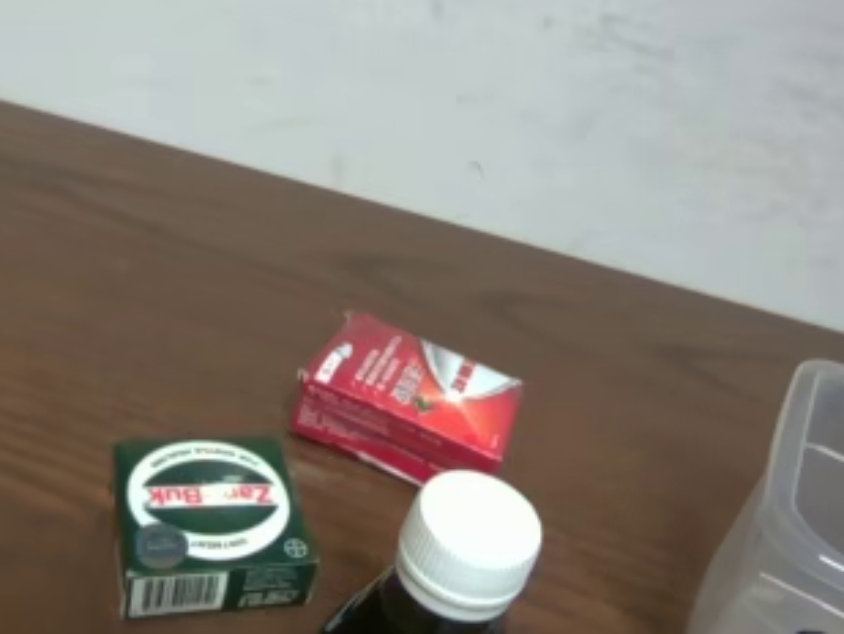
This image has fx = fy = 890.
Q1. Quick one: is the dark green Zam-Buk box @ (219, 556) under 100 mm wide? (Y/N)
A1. Y.

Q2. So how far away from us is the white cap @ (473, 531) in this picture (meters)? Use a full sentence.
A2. The z-distance from the camera to the white cap @ (473, 531) is 0.195 m.

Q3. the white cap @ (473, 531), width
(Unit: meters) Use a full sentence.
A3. To fit around the white cap @ (473, 531), the fingers should spread 0.028 m.

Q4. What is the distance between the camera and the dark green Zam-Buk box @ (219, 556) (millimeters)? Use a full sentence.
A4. Seen from the camera, the dark green Zam-Buk box @ (219, 556) lies at a depth of 286 mm.

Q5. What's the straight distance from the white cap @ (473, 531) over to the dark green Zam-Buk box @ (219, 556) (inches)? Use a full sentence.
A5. Taking depth into account, the white cap @ (473, 531) and the dark green Zam-Buk box @ (219, 556) are 4.6 in apart.

